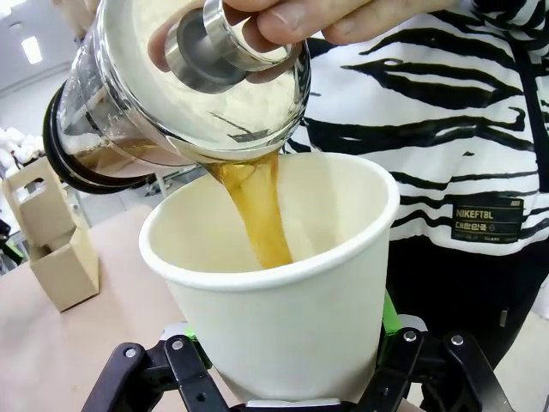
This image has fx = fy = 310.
1. How much depth separates point x=75, y=353 from point x=51, y=73 in centimetres? Round it. Return JSON.
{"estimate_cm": 424}
2. How much depth separates point x=510, y=368 from point x=71, y=59 in centimetres? Round it. Return JSON.
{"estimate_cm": 366}
3. How much depth separates point x=49, y=400 from point x=35, y=105 in centimetres? Round it. Return JSON.
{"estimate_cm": 427}
4. how about point x=66, y=386, is it farther than 60 centimeters from the camera
Return JSON.
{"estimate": false}
5. I want to know how far point x=66, y=386 is from point x=510, y=368. (in centimetres) Round it. Return JSON.
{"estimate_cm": 137}
6. How long would a straight line from point x=49, y=400 to point x=35, y=105 be in centimetres? Round it. Return JSON.
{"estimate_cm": 652}
7. Based on this photo, what's the distance between point x=75, y=353 and point x=51, y=73 in centimetres? Round it. Return JSON.
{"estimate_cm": 659}
